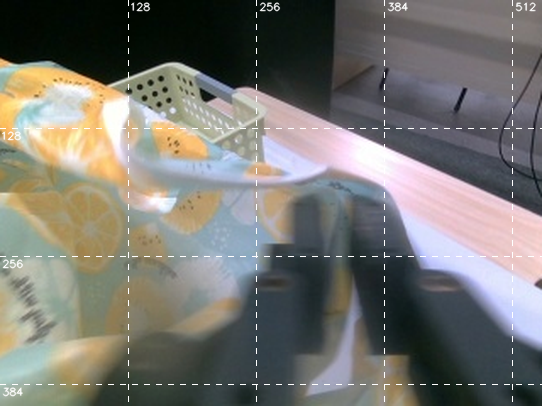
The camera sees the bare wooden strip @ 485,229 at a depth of 34.0 cm.
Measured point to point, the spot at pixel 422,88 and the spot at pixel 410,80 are 11.5 cm apart.
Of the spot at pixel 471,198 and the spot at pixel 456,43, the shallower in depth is the spot at pixel 471,198.
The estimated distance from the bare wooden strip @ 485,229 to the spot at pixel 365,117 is 140.8 cm.
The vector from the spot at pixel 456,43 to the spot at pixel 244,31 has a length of 75.1 cm.
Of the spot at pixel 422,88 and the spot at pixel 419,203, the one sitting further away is the spot at pixel 422,88.
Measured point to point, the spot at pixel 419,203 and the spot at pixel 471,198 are 5.6 cm apart.
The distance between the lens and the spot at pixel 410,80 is 186.5 cm.
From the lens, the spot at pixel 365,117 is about 166.4 cm away.
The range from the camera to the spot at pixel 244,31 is 104.6 cm.
